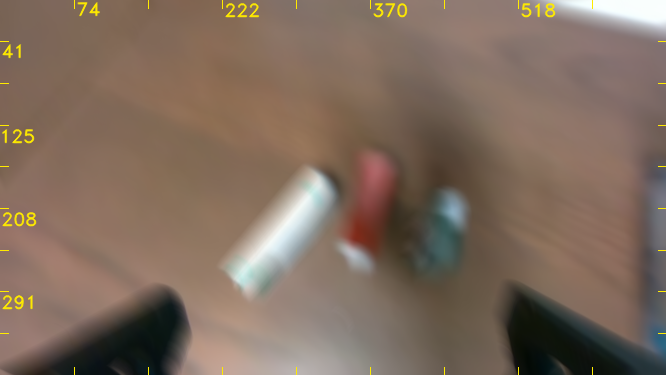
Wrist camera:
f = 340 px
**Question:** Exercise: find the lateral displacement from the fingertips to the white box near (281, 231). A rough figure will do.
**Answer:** Left: 5 centimeters

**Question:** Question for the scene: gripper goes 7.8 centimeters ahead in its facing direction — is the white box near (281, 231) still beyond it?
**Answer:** Yes

